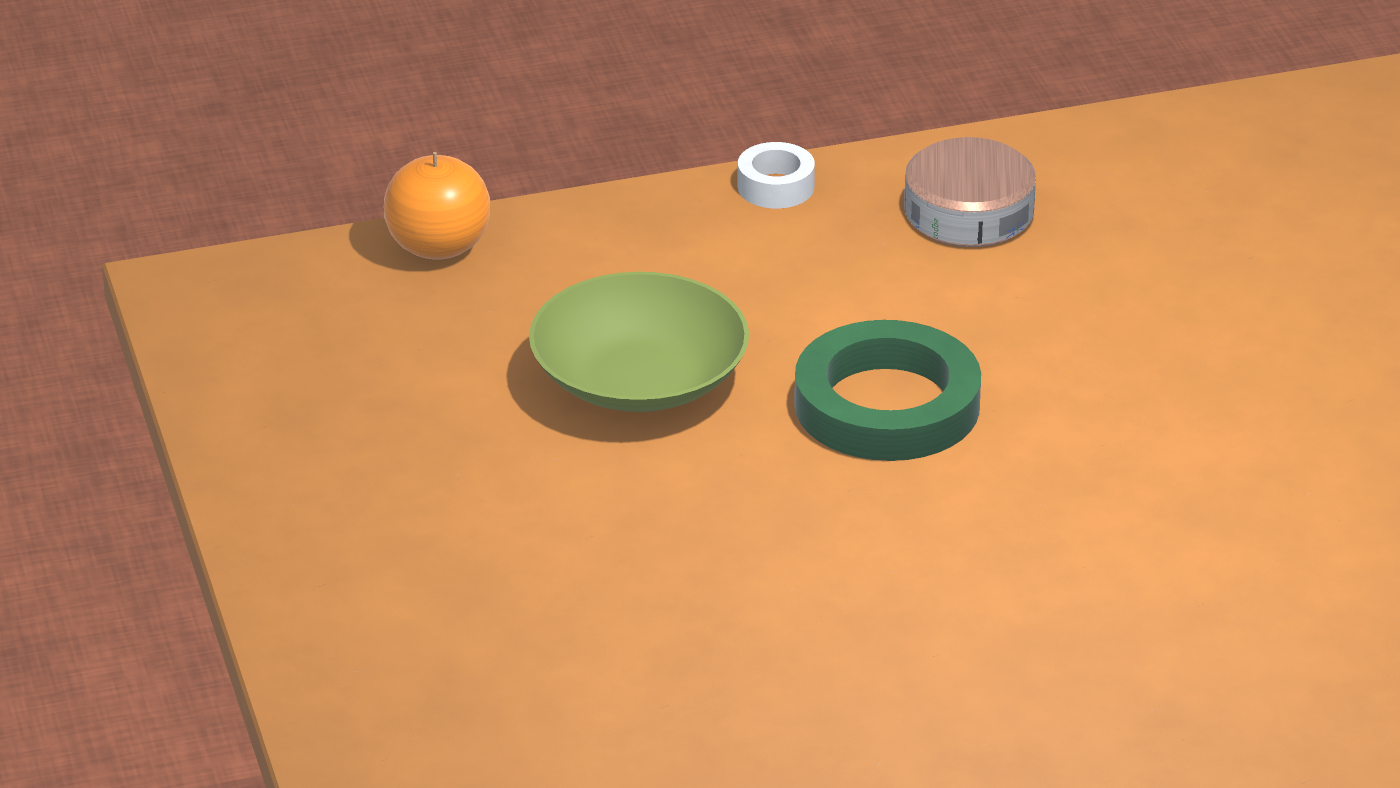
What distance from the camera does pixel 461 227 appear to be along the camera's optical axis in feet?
9.748

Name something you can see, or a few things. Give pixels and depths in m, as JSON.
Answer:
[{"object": "bowl", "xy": [639, 340], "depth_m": 2.926}]

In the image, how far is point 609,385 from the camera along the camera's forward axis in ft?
9.472

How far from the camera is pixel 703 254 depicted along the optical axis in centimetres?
301.0

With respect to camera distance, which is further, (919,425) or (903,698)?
(919,425)

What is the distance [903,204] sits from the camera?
3.057 metres

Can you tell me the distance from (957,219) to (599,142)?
1.625 metres

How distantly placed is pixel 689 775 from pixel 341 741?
0.651 ft

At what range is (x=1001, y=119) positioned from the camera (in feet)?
10.300

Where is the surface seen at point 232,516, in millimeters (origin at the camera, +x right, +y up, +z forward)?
(-280, -73, 2787)

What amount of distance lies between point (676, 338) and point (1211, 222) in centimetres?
37.6

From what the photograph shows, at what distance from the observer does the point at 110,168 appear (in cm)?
456.1

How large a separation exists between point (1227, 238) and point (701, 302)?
36.0cm

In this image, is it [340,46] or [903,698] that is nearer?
[903,698]

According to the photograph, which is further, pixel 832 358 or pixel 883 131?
pixel 883 131

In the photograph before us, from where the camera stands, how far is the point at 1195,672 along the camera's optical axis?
8.756 ft

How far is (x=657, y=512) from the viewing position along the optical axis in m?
2.790

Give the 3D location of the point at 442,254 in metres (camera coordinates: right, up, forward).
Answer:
(-0.165, 0.090, 2.983)
